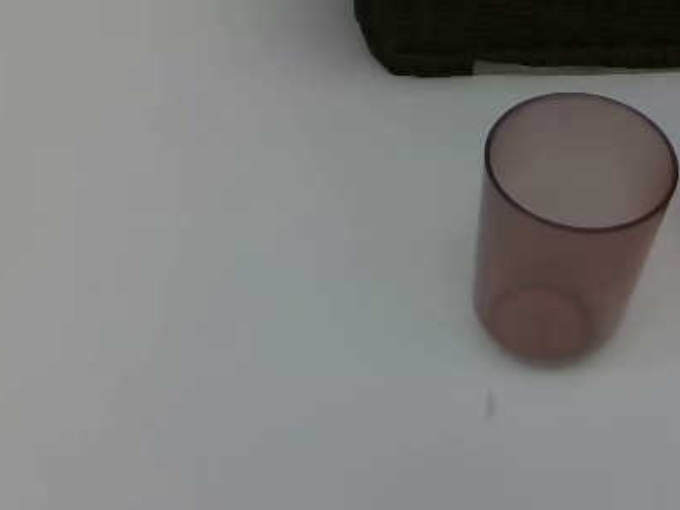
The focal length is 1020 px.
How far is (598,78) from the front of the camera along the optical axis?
1.722ft

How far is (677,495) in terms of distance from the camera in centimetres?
38.8

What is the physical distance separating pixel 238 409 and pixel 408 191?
5.37 inches

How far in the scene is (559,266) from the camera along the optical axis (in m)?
0.37

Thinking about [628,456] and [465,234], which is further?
[465,234]

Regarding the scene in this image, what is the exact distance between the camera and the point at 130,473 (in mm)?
406

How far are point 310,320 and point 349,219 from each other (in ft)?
0.19

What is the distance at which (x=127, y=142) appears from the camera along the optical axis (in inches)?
20.15

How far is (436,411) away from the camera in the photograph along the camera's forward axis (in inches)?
16.35

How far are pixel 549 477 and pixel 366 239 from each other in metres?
0.14

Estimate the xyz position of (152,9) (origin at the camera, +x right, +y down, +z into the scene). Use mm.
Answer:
(-101, -133, 569)

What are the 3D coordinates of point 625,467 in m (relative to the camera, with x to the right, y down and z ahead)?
(0.112, 0.083, 0.396)

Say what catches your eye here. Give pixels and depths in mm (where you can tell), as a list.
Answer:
- dark basket [600,9]: 489 mm
- cup [574,224]

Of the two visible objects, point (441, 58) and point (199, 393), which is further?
point (441, 58)

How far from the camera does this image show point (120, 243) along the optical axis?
475 mm

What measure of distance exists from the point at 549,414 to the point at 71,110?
0.929 feet

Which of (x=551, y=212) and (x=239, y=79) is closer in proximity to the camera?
(x=551, y=212)

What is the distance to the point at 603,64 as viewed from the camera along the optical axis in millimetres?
519
